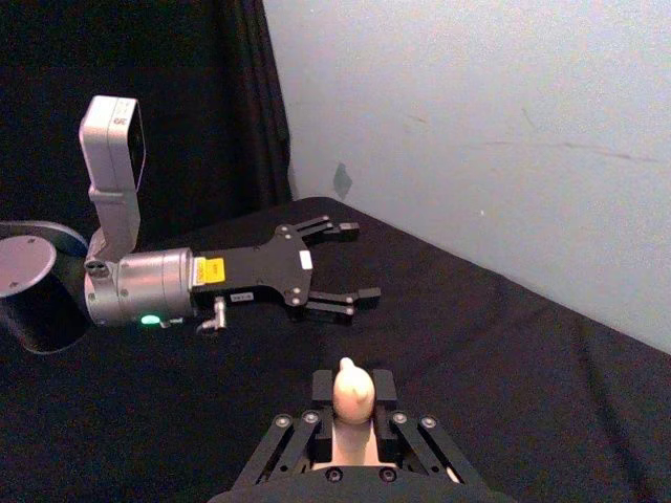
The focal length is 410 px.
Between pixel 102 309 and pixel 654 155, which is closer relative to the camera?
pixel 102 309

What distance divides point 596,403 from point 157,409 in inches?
15.17

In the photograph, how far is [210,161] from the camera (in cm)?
92.0

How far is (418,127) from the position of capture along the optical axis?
1.886 feet

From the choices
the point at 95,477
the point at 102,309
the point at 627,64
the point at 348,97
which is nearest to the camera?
the point at 102,309

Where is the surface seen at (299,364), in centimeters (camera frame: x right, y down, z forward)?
(-3.5, 11.5, 42.2)

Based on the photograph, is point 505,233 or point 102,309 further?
point 505,233

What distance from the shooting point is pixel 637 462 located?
0.294 meters

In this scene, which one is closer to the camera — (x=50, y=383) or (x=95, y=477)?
(x=95, y=477)

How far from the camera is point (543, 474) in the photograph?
293 millimetres

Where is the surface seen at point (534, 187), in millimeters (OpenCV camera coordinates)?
(222, -72, 454)

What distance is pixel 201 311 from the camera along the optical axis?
337 mm

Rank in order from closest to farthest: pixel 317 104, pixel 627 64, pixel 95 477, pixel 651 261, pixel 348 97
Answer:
pixel 95 477
pixel 627 64
pixel 651 261
pixel 348 97
pixel 317 104

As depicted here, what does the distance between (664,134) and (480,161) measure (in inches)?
7.54

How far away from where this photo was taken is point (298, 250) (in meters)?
0.346

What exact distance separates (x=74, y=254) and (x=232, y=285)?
12.1cm

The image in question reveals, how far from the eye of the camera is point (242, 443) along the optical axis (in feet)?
1.118

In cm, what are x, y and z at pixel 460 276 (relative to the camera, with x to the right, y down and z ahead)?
(16.5, 3.1, 53.3)

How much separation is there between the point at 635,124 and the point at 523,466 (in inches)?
11.75

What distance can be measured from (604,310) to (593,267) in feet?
0.160

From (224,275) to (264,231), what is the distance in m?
0.414

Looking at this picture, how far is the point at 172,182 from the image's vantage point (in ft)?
2.935

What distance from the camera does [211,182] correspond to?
93.8cm
